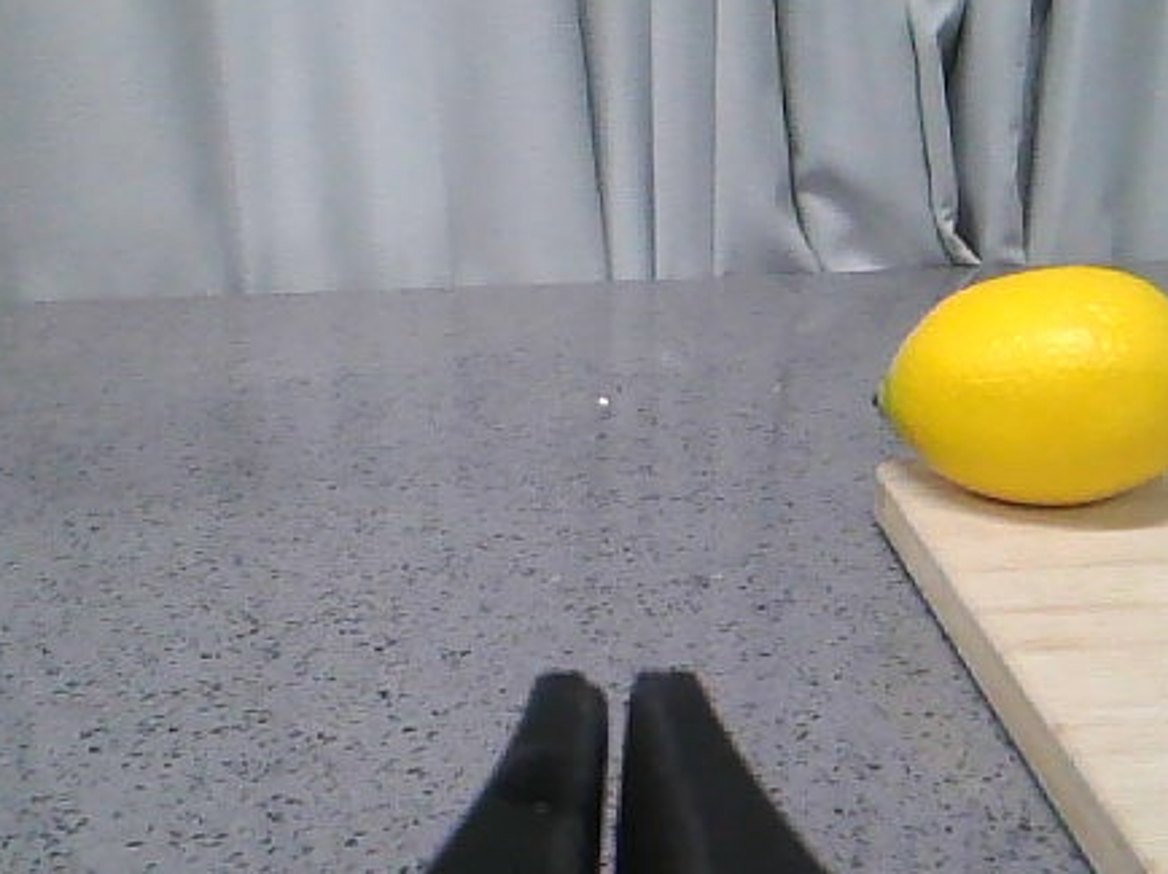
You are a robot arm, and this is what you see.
The distance from the camera to the lemon is 13.6 inches.
Width-wise, the lemon comes in at 2.9 inches.
